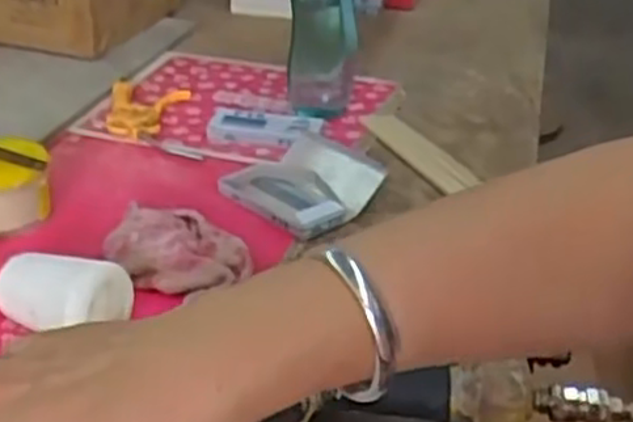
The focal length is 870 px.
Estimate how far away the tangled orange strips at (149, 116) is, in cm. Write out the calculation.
Opposite edges: (110, 96), (191, 96)
True size ≈ 9.5 cm
Size in pixels = 191 − 110 = 81 px
Depth = focal length × true size ÷ size in pixels = 870 × 9.5 ÷ 81 = 102.0 cm
